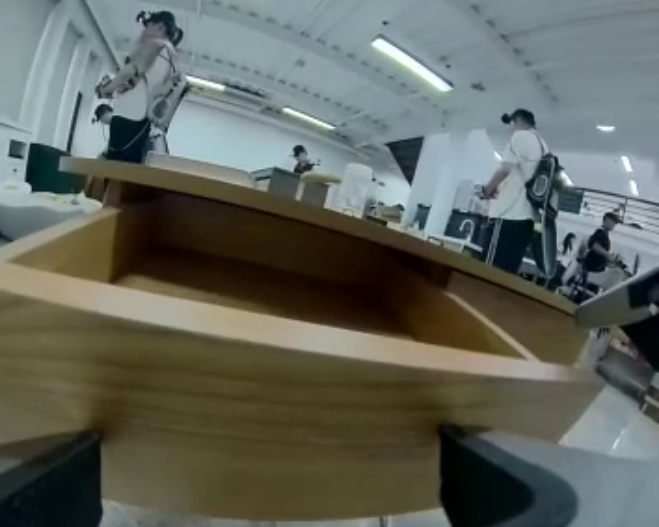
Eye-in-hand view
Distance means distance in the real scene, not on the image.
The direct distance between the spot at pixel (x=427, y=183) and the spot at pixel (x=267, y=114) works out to 3.56 meters.
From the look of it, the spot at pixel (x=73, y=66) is 2.55 meters from the camera.
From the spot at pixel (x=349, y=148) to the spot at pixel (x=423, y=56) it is 3.42 meters.
